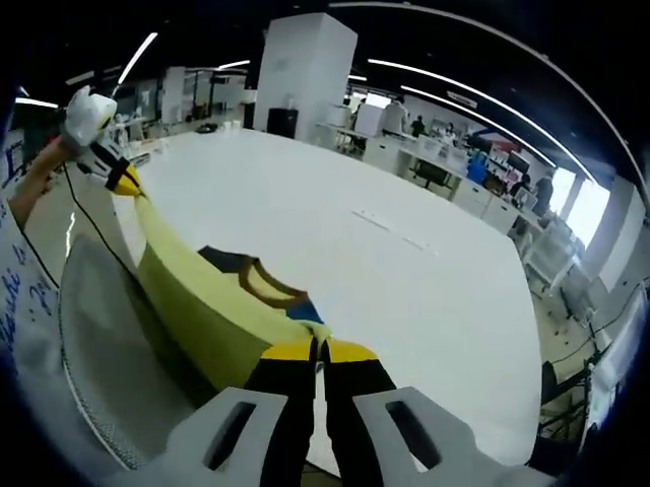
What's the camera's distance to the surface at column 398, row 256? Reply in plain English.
The estimated depth of the surface at column 398, row 256 from the camera is 52.2 cm.
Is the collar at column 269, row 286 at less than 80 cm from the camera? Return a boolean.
True
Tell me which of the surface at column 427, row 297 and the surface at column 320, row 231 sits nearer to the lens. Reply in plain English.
The nearer to the camera, of the surface at column 427, row 297 and the surface at column 320, row 231, is the surface at column 427, row 297.
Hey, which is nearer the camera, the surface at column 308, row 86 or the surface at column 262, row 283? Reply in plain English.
Comparing how far the surface at column 308, row 86 and the surface at column 262, row 283 are from the camera, the nearer is the surface at column 262, row 283.
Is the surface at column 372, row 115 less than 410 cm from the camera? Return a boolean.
True
